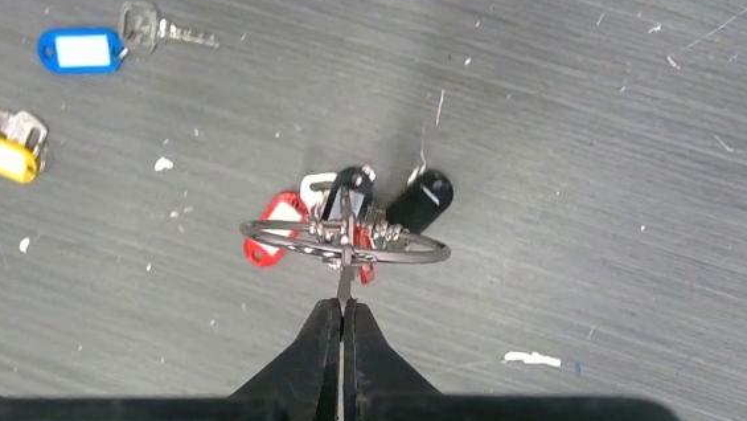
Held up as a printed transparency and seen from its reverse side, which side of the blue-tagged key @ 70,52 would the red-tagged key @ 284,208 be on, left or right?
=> left
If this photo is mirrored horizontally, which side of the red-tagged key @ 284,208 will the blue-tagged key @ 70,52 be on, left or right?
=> right
